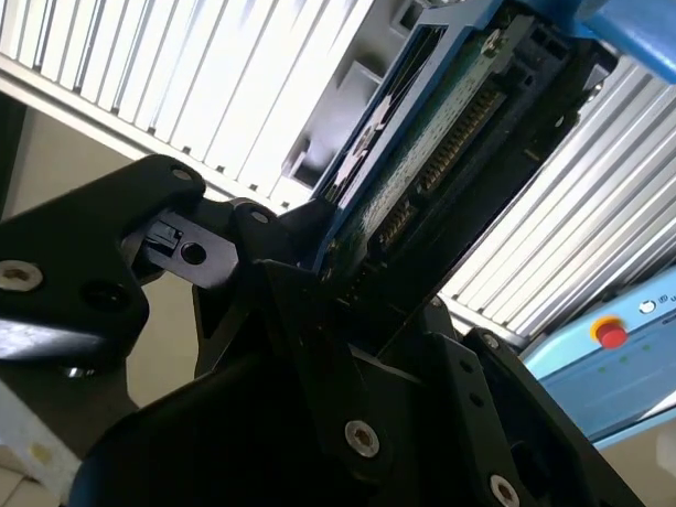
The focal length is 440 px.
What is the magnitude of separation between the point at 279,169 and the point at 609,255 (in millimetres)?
392

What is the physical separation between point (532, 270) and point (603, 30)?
1.590 ft

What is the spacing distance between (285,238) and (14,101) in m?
1.525

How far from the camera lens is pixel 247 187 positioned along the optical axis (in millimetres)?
481

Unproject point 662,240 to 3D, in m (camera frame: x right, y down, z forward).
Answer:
(0.369, -0.014, 0.497)

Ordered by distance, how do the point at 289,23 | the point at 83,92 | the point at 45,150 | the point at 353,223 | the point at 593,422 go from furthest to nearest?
1. the point at 45,150
2. the point at 593,422
3. the point at 83,92
4. the point at 289,23
5. the point at 353,223

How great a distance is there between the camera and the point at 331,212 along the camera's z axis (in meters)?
0.145

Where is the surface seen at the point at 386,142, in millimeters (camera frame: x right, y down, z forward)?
(13, -31, 120)

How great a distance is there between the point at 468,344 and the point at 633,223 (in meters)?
0.471

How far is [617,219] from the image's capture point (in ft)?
1.595

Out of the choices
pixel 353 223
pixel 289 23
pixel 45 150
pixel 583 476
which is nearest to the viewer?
pixel 583 476

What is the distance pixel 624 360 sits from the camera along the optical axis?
0.541 meters

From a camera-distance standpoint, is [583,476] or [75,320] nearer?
[75,320]

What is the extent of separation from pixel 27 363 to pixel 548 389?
61.0 centimetres

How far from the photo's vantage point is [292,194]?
482mm

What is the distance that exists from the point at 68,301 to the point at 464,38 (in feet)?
0.333

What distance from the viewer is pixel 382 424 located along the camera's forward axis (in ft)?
0.237

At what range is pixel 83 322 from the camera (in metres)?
0.065

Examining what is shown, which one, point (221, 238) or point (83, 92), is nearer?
point (221, 238)

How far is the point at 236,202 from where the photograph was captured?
122 millimetres

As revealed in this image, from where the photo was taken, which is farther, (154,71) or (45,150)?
(45,150)

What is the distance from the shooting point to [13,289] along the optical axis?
0.063 meters

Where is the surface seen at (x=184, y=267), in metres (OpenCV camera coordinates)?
(-0.037, 0.003, 0.104)
